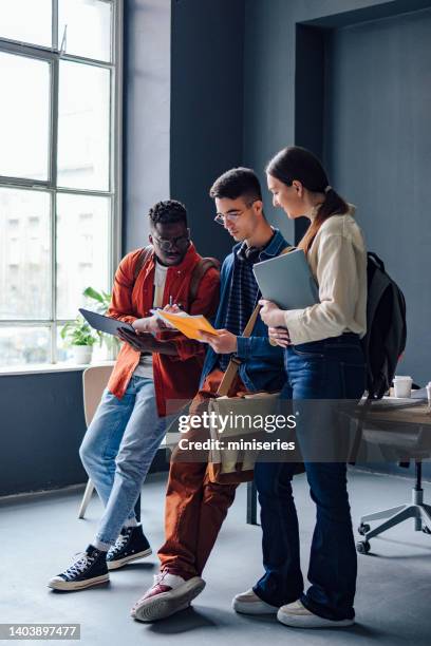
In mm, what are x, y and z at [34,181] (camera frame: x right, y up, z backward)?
(-1127, 884, -5457)

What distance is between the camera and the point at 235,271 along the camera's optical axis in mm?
3238

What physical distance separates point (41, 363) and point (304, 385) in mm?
3020

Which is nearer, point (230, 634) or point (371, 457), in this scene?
point (230, 634)

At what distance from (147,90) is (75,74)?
0.47 meters

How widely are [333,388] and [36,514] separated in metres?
2.40

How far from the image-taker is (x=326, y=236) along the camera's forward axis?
2.82 metres

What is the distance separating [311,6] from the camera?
18.8 ft

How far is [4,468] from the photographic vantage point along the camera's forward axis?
199 inches

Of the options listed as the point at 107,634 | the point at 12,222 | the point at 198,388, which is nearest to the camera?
the point at 107,634

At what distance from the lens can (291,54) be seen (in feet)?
19.2

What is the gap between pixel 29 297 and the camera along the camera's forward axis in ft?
17.9

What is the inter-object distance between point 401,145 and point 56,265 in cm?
235

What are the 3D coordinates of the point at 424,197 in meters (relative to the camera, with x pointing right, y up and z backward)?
(1.32, 0.79, -5.54)

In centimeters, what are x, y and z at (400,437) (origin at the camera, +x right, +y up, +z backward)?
(81, -50, -384)

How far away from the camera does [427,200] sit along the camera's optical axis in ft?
18.1

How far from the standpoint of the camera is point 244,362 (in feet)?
10.2

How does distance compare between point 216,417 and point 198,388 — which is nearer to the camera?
point 216,417

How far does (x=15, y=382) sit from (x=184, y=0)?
269 cm

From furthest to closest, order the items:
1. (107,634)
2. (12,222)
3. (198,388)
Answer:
(12,222) > (198,388) > (107,634)

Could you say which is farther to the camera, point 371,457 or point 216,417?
point 371,457

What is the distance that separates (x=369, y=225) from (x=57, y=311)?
2130 mm

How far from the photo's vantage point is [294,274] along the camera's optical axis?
285 centimetres
